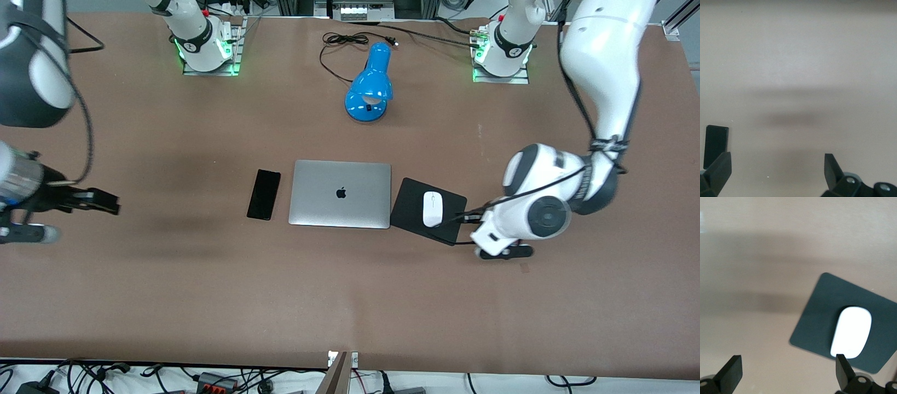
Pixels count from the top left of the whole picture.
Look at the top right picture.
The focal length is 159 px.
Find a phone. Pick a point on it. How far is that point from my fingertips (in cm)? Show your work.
Where the fingertips would meet: pixel (779, 156), depth ~ 16.4 cm
Phone: pixel (715, 145), depth ~ 52.9 cm
Forward = object depth - fingertip depth = 52.9 - 16.4 = 36.5 cm
Right of the fingertips ~ -24.0 cm
Down from the fingertips ~ 9.6 cm
Distance = sqrt(forward**2 + right**2 + down**2) = sqrt(36.5**2 + (-24.0)**2 + 9.6**2) = 44.7 cm
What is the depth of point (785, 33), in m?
0.490
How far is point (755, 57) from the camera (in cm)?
50.0
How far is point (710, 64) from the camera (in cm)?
50.3
